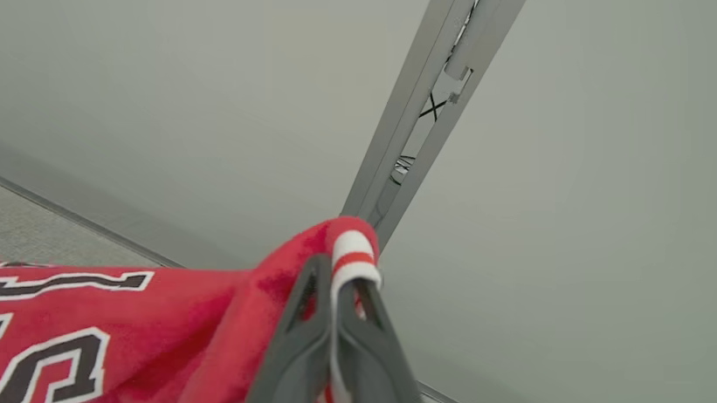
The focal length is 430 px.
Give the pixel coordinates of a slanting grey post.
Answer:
(459, 26)

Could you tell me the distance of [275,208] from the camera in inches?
21.65

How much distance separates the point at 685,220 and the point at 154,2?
1.892 feet

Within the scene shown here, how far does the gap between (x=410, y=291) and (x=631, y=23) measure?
0.375 m

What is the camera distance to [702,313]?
47.2 cm

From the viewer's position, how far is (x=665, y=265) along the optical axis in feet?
1.496

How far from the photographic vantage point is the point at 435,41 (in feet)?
1.318

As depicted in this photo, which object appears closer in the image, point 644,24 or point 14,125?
point 644,24

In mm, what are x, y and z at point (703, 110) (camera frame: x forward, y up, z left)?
(375, 77, -289)

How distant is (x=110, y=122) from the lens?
1.779 feet

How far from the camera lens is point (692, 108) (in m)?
0.376

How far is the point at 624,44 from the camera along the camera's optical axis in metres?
0.365

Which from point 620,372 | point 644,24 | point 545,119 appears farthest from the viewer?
point 620,372

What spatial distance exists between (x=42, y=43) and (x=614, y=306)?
749mm

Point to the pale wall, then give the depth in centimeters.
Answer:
(75, 35), 48.6 centimeters

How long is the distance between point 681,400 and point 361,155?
1.592 feet

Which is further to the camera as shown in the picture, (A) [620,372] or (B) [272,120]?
(A) [620,372]

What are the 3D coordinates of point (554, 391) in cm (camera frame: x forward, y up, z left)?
(59.5, -25.2, -25.9)

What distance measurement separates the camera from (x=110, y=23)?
1.527 feet
